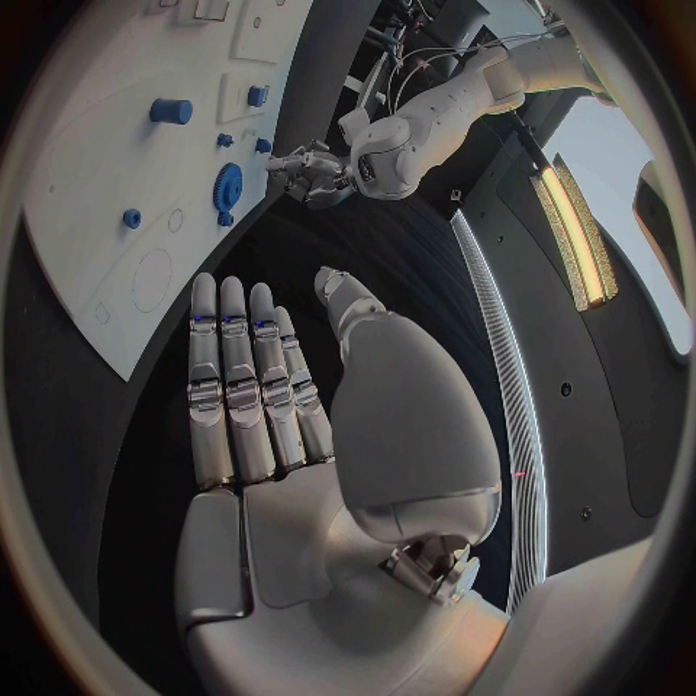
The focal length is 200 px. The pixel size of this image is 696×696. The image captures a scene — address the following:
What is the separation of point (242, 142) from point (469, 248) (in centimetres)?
287.4

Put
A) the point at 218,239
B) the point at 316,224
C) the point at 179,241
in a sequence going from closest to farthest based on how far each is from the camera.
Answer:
the point at 179,241 → the point at 218,239 → the point at 316,224

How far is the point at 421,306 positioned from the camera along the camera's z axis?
101.4 centimetres

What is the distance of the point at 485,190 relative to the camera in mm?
2236

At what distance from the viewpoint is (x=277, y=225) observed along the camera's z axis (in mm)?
746

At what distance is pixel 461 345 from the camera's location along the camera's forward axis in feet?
3.50

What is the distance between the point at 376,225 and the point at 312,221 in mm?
532

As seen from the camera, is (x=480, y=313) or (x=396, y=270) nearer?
(x=396, y=270)

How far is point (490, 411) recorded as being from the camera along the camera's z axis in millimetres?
943

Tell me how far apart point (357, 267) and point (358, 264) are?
26 mm

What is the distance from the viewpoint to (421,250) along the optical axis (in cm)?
143.5

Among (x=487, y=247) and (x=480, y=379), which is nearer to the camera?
(x=480, y=379)

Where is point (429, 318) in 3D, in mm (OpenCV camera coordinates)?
(477, -133, 1006)

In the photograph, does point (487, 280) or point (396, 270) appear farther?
point (487, 280)

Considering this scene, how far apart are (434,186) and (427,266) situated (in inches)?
98.52

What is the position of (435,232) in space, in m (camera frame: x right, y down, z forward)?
(1.097, -1.091, 2.007)

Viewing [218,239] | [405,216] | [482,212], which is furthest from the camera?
[482,212]

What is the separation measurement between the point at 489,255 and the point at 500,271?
34.8 cm

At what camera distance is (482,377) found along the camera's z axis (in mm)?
1041

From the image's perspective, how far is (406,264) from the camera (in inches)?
45.95

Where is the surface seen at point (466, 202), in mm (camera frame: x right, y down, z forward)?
(2192, -2077, 2704)

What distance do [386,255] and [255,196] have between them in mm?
885

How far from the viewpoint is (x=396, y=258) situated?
1.13 meters
